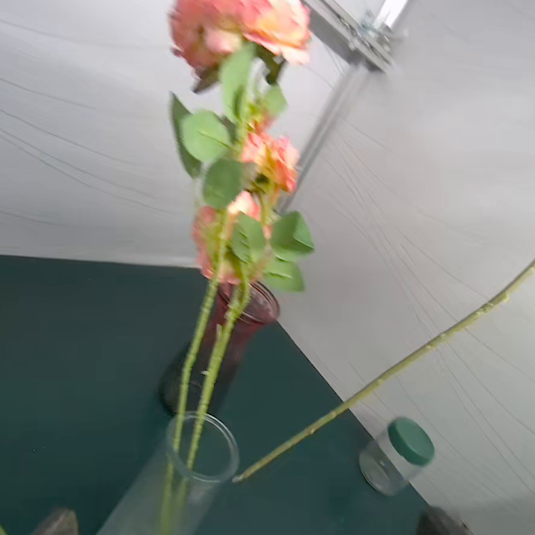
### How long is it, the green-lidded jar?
12.7 centimetres.

